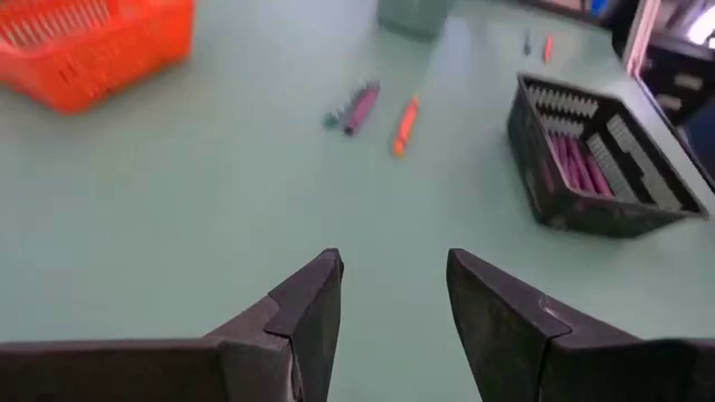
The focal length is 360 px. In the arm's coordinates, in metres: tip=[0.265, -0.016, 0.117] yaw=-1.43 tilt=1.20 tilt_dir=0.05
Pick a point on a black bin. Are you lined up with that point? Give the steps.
Black bin: pixel (582, 143)
Going straight down, the gripper lands at: (340, 382)
Offset right in the picture ≈ 0.236 m
Offset up in the picture ≈ 0.248 m
Picture right, in the arm's axes = (cos(yaw), sin(yaw)) = (cos(-1.43), sin(-1.43)) = (0.140, -0.990)
Picture up, in the arm's axes = (-sin(yaw), cos(yaw)) = (0.990, 0.140)
Move = offset right · picture right + offset up · picture up = 0.236 · (0.140, -0.990) + 0.248 · (0.990, 0.140) = (0.279, -0.199) m
Goal = tip + move = (0.265, -0.016) + (0.279, -0.199) = (0.544, -0.215) m
Length of the move = √(0.279² + (-0.199)²) = 0.343 m
Lined up (within 0.02 m)? 0.343 ≥ 0.02, so no
